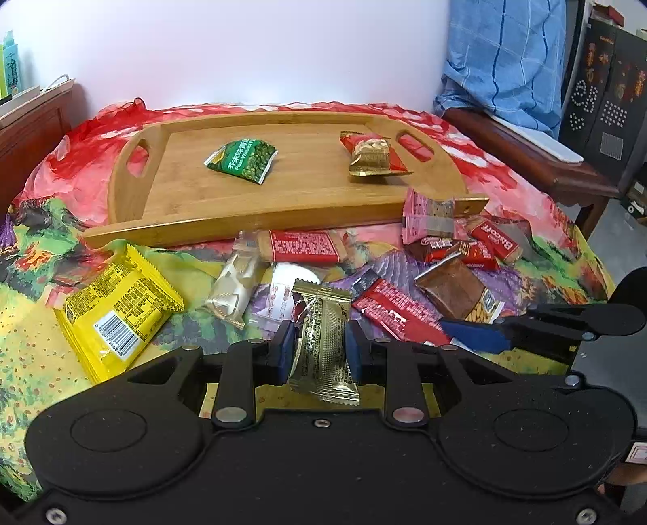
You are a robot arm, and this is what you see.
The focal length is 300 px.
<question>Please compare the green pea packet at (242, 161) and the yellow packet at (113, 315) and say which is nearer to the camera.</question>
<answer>the yellow packet</answer>
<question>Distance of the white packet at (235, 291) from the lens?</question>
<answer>0.184 meters or so.</answer>
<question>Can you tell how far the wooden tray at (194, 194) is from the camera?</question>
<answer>0.254 meters, roughly.</answer>
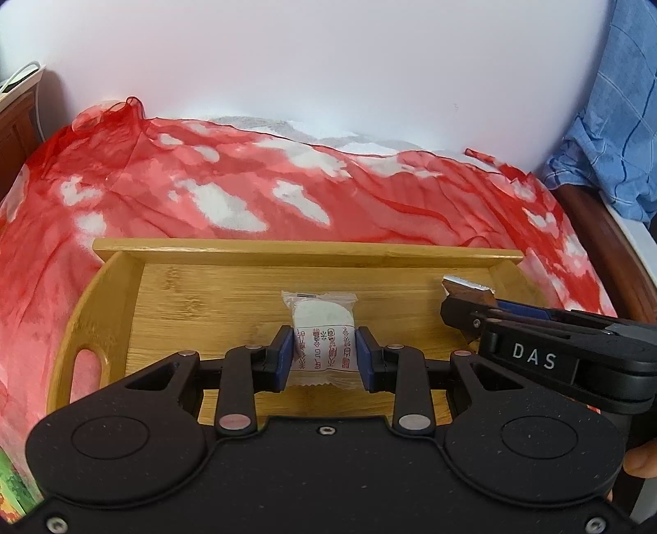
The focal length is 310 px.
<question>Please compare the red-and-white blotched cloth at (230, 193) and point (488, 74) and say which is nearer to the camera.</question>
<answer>the red-and-white blotched cloth at (230, 193)</answer>
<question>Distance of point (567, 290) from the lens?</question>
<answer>0.286 meters or so.</answer>
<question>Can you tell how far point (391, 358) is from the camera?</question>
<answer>0.101 meters, roughly.</answer>
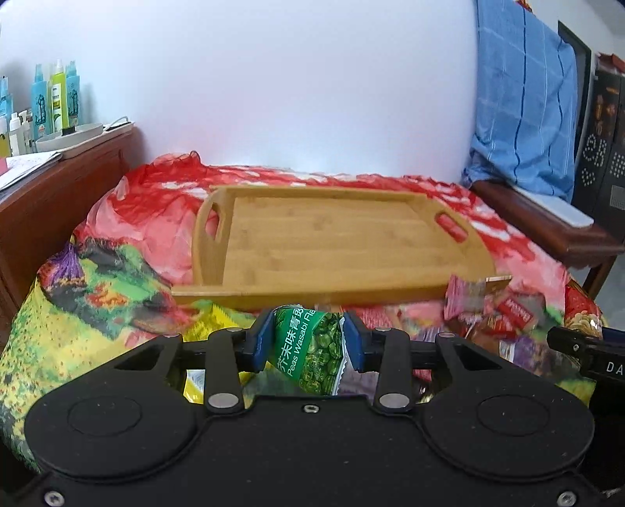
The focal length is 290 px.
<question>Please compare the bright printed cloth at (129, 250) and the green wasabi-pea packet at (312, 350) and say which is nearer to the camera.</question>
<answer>the green wasabi-pea packet</answer>
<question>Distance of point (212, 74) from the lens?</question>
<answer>0.591 meters or so.</answer>
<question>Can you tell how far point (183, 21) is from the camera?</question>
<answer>0.500 meters, roughly.</answer>
